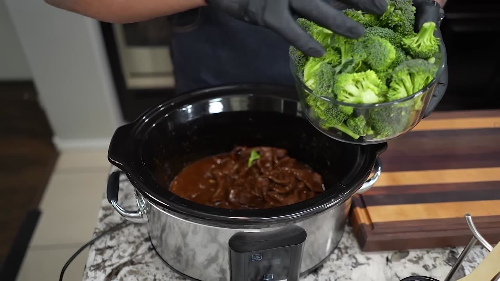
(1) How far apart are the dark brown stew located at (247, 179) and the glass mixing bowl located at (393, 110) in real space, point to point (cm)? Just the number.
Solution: 32.0
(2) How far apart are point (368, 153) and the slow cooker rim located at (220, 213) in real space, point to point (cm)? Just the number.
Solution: 25.0
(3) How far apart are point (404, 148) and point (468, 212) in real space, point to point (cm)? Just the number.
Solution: 17.4
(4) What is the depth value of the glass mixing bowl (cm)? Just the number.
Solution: 73.2
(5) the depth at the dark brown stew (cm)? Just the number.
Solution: 96.5
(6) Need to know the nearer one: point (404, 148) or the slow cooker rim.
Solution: slow cooker rim
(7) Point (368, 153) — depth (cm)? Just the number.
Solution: 85.5
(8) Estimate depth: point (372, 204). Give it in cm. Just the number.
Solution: 93.5
